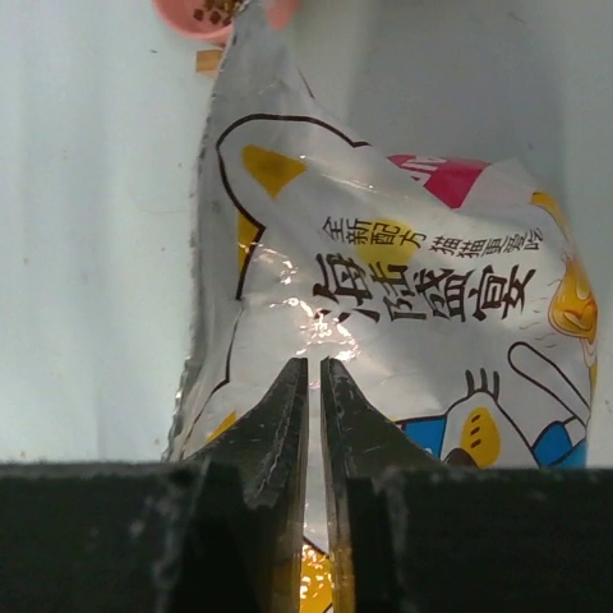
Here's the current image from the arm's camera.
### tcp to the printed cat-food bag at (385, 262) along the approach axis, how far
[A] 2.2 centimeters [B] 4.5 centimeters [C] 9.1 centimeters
B

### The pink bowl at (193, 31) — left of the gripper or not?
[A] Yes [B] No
A

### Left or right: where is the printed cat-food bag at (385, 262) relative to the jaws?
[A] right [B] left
A

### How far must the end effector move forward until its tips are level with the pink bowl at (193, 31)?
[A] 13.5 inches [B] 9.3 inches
A

